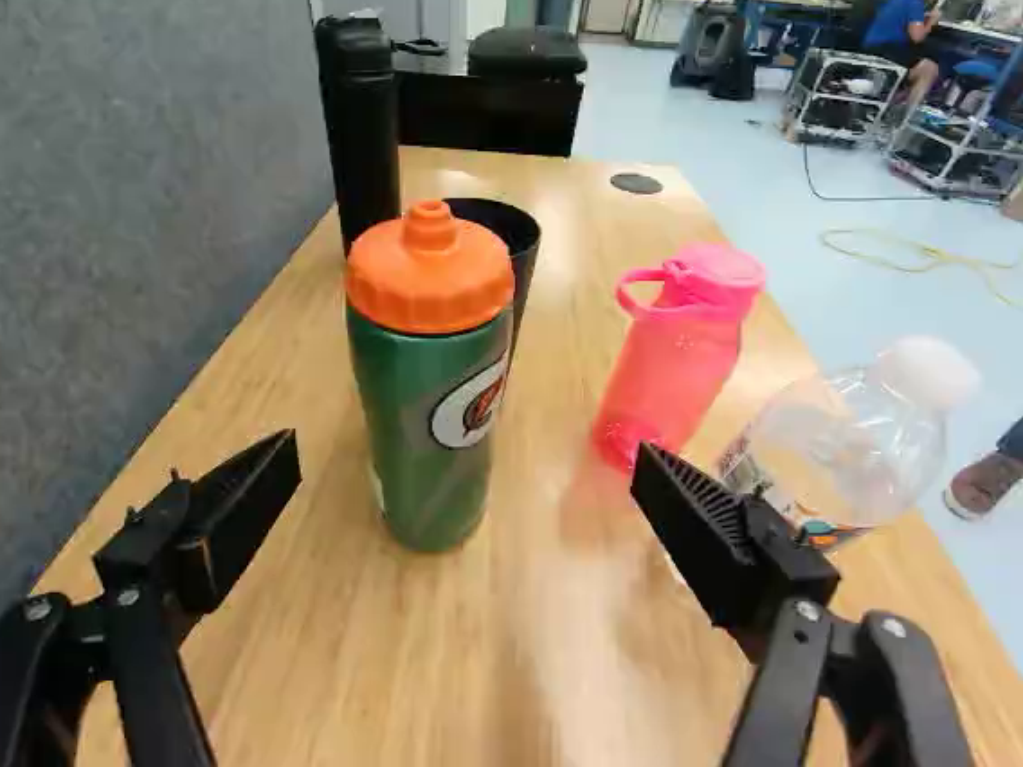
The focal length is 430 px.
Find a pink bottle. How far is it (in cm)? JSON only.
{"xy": [676, 351], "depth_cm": 26.1}
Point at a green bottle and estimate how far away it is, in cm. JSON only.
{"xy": [433, 425], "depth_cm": 19.4}
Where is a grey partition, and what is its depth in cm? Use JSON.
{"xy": [89, 229], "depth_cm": 30.1}
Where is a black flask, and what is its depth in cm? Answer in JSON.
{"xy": [359, 121], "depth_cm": 41.9}
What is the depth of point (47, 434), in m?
0.283
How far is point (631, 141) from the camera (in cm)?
324.5
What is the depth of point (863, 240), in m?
2.215
